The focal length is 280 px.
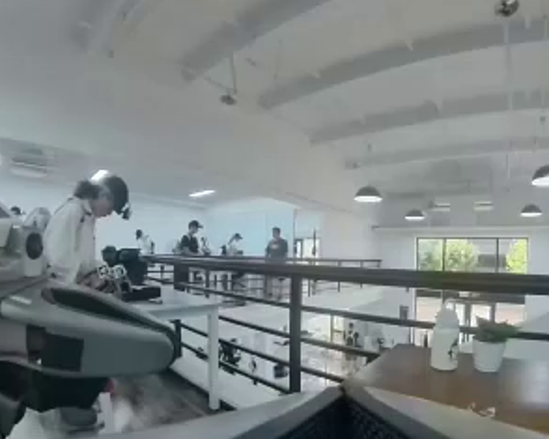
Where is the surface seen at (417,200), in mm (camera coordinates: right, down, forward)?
(3032, -457, 5547)

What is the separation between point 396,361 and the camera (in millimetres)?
772

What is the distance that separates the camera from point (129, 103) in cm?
398.5

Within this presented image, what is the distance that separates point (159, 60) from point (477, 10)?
391.9 cm

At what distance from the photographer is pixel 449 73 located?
3213 millimetres

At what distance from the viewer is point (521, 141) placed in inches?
146.75

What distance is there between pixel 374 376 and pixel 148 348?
0.730 metres

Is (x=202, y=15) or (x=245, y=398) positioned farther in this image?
(x=202, y=15)

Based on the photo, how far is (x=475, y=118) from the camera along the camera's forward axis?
148.37 inches

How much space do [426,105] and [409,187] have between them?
79.55 inches

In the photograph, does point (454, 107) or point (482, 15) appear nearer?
point (482, 15)

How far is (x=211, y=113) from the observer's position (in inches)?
182.88

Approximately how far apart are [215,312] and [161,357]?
173.1cm

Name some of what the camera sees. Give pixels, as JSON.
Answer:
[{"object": "clip", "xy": [480, 410]}]

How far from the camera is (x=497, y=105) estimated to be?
3335mm

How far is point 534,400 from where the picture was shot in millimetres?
390

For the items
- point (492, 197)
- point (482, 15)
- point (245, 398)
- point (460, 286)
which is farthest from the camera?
point (492, 197)

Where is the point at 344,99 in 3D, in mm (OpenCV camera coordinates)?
(1072, -1980, 4393)
